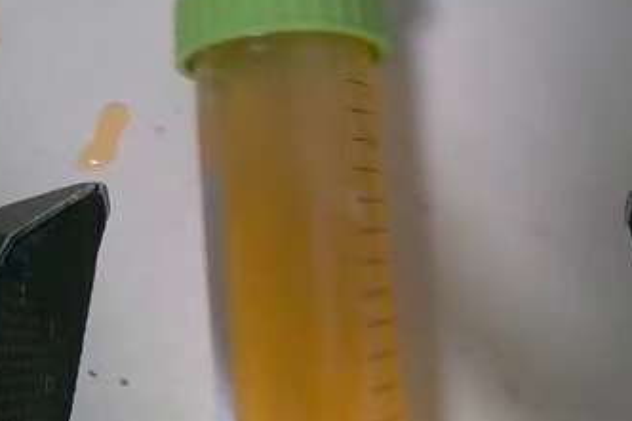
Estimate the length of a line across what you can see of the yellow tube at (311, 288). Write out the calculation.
Real size ≈ 2.9 cm
Edges: (210, 294), (392, 284)
Size in pixels = √((392 - 210)² + (294 - 284)²) = 182 px
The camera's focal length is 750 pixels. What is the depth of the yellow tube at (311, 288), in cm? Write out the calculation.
Depth = focal length × real size / size in pixels = 750 × 2.9 / 182 = 12.0 cm
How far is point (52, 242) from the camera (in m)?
0.080
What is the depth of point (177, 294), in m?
0.143
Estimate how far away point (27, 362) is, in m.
0.073
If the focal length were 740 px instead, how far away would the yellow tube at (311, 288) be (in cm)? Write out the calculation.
Depth = focal length × real size / size in pixels = 740 × 2.9 / 182 = 11.8 cm
